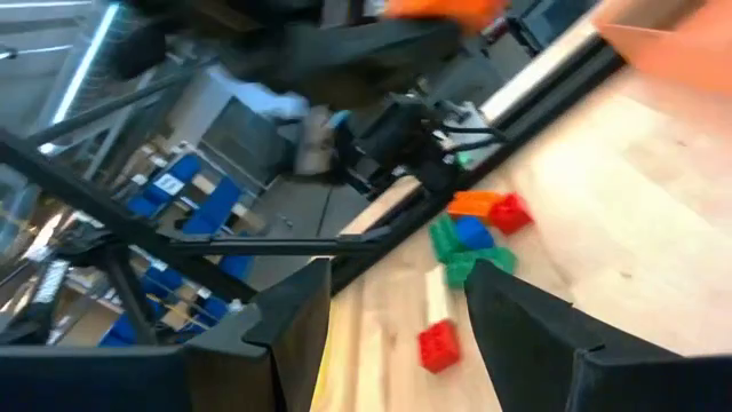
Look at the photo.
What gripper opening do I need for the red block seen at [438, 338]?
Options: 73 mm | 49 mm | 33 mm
33 mm
